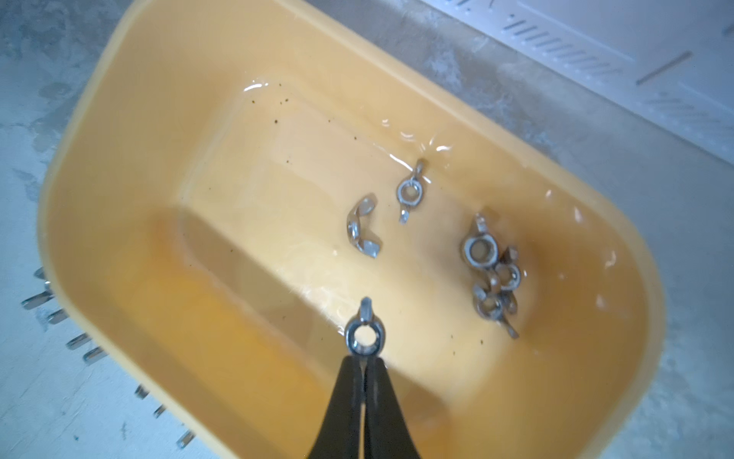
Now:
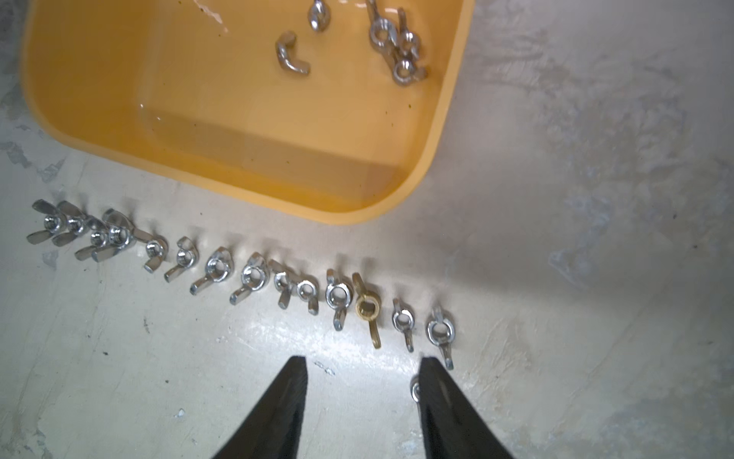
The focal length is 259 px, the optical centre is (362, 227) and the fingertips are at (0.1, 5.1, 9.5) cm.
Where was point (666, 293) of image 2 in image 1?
out of view
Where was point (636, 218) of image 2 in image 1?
out of view
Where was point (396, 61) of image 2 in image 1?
[484, 286]
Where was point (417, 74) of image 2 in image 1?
[503, 320]
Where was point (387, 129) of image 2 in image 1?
[446, 355]
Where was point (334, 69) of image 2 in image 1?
[408, 261]
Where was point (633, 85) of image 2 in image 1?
out of view
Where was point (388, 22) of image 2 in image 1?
[492, 242]
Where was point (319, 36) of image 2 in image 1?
[403, 214]
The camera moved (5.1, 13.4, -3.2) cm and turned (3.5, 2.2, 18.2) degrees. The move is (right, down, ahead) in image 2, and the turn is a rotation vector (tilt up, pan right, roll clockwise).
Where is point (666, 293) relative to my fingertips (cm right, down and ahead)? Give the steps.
Same point in image 1: out of view, so can't triangulate
Depth by eye ≈ 17.5 cm
Right of the camera ≈ 20.7 cm
Down from the camera ≈ 4.2 cm
Offset = (right, down, depth) − fingertips = (20.7, 4.2, 17.5) − (0.1, 5.1, 9.5) = (20.6, -0.9, 8.0) cm
If I closed now, would that point be between the fingertips? no
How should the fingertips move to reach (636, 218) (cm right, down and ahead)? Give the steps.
Same point in image 1: out of view, so can't triangulate
Depth by eye ≈ 17.8 cm
Right of the camera = (x − centre x) × depth ÷ focal length = (636 − 362) × 17.8 ÷ 259 = 18.8 cm
Down from the camera = (y − centre y) × depth ÷ focal length = (218 − 227) × 17.8 ÷ 259 = -0.6 cm
Offset = (right, down, depth) − fingertips = (18.8, -0.6, 17.8) − (0.1, 5.1, 9.5) = (18.7, -5.7, 8.3) cm
If I closed now, would that point be between the fingertips? no
